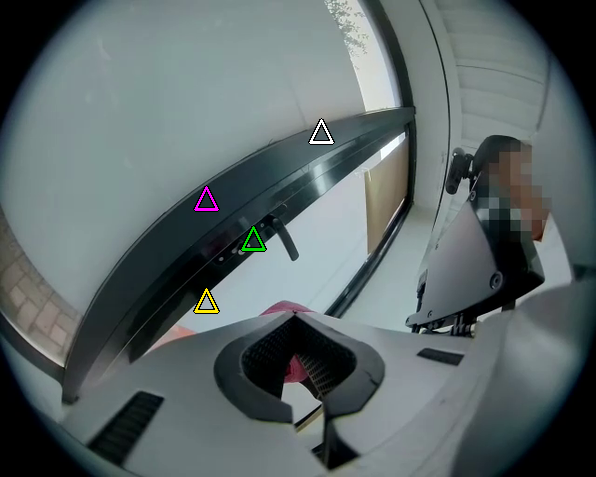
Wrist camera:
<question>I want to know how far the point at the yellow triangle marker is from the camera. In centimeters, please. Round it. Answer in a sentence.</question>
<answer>It's roughly 30 cm from the lens.</answer>
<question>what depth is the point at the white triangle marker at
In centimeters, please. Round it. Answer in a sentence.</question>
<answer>I'd say 29 cm.</answer>
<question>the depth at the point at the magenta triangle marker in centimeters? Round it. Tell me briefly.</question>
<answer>Somewhere near 20 cm.</answer>
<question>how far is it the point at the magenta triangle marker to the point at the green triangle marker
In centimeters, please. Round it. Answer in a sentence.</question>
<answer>My estimate is 12 cm.</answer>
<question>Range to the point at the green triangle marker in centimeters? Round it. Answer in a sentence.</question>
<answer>The depth is 28 cm.</answer>
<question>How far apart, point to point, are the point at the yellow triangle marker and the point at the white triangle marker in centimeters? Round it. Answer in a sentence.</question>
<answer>It's about 50 cm.</answer>
